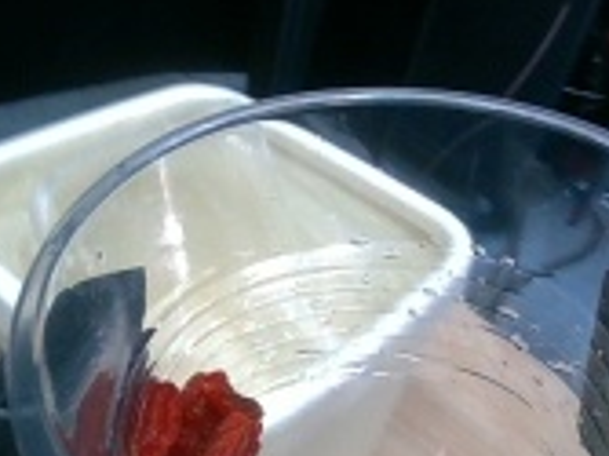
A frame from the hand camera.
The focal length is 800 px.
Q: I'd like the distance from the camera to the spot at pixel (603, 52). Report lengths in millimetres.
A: 1789 mm.
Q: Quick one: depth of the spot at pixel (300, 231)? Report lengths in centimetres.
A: 13.6 cm.
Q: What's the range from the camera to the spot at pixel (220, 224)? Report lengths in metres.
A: 0.123 m.
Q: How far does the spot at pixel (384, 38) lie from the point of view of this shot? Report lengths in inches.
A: 57.2 in.
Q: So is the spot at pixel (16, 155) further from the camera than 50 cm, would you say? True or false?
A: False.
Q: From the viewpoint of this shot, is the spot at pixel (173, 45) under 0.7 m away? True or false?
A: False.
